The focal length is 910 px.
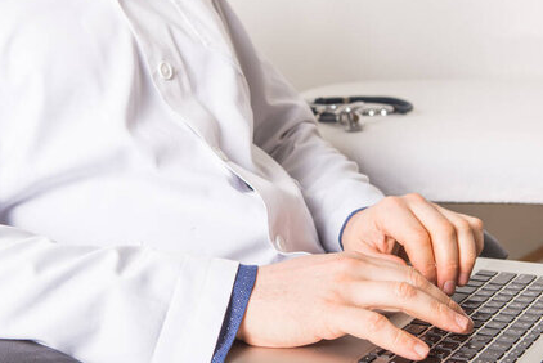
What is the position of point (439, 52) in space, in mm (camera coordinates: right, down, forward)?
(594, -458, 3234)

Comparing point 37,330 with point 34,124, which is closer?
point 37,330

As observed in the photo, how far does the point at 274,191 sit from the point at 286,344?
37 cm

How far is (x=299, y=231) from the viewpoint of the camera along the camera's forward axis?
141cm

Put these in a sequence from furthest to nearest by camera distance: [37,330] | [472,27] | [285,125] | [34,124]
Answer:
[472,27], [285,125], [34,124], [37,330]

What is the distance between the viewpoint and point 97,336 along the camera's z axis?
1016mm

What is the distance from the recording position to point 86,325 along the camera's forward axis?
1011 mm

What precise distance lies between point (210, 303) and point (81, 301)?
0.14m

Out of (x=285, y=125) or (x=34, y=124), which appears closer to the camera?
(x=34, y=124)

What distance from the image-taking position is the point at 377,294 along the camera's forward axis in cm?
97

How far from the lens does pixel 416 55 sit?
3.28 m

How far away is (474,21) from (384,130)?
52.1 inches

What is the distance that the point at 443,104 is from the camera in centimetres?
223

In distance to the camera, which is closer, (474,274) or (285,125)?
(474,274)

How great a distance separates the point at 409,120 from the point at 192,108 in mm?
844

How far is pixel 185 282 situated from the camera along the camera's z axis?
40.4 inches

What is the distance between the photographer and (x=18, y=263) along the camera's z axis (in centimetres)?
102

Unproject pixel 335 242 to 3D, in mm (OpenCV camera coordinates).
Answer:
(103, 98, 1471)

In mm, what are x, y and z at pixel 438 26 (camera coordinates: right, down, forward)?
(585, -544, 3207)

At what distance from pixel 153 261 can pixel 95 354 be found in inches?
4.8

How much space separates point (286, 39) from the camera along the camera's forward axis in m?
3.29

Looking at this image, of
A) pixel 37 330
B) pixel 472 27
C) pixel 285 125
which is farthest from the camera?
pixel 472 27

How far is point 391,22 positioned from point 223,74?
6.46ft
